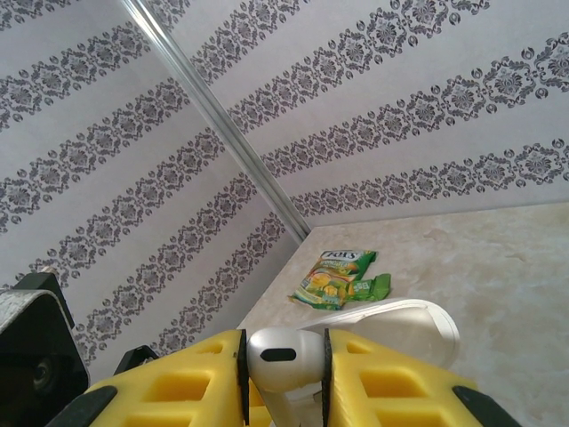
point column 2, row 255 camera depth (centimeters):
57.9
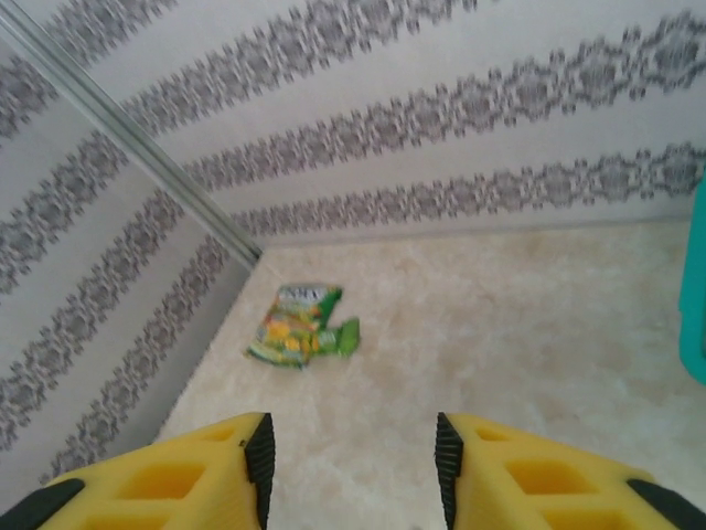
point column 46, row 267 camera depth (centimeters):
65.7
